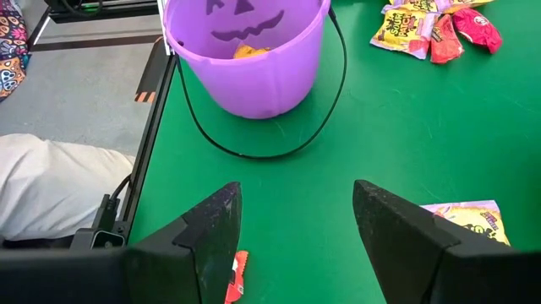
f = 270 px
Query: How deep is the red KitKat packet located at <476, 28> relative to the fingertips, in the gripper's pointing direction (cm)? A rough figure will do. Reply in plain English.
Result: Measured along the approach axis, the fingertips are short of the red KitKat packet located at <476, 28> by 31 centimeters.
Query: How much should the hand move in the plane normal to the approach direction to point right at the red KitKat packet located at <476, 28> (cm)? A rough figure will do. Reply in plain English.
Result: To line the gripper up with the red KitKat packet located at <476, 28> in its own frame, it should move 27 centimeters right and 8 centimeters up.
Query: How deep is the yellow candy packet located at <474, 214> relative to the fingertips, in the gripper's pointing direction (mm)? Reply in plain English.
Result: The gripper's remaining advance to be level with the yellow candy packet located at <474, 214> is 141 millimeters.
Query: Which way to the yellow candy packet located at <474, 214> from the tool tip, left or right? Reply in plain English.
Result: The yellow candy packet located at <474, 214> lies to the gripper's right.
